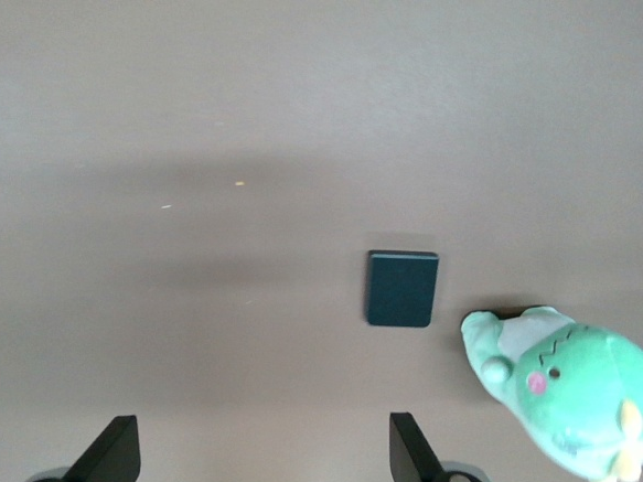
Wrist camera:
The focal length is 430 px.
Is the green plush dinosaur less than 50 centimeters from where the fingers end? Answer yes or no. Yes.
